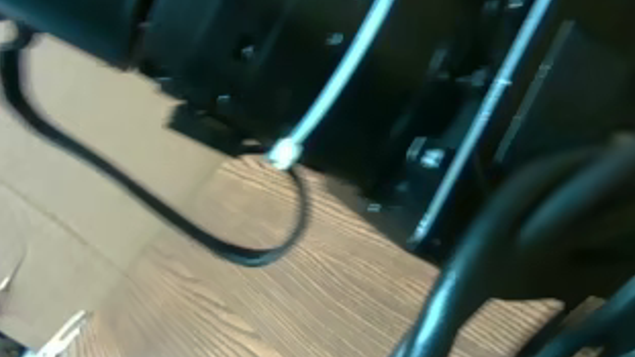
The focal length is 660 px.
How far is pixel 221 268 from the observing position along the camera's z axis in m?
0.754

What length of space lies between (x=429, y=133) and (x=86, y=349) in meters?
0.817

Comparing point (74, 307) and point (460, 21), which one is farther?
point (74, 307)

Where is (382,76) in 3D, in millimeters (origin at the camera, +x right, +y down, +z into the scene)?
(13, -19, 125)

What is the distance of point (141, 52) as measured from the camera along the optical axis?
0.128 m

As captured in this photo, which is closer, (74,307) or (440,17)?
(440,17)

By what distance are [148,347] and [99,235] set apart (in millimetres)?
248

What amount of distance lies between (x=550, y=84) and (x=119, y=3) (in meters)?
0.076

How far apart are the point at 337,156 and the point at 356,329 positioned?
40.7cm

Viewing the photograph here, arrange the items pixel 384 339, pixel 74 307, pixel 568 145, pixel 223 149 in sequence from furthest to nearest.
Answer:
pixel 74 307 > pixel 384 339 > pixel 223 149 > pixel 568 145

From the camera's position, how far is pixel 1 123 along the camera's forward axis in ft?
2.848

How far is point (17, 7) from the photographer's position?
0.424 feet

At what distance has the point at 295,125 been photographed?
0.131 meters

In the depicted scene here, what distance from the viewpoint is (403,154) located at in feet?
0.433

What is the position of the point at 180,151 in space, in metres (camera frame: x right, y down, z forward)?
(-0.191, -0.036, 0.973)

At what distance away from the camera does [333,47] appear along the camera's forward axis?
12.5 cm

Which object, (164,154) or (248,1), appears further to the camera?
(164,154)

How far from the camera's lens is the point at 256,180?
85.0 cm

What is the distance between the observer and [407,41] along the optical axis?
0.125 metres

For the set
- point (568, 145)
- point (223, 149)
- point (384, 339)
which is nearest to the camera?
point (568, 145)

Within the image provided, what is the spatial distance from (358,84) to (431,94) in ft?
0.048

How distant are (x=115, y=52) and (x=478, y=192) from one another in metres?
0.073

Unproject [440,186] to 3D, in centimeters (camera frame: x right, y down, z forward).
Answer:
(2.1, 0.1, 11.2)
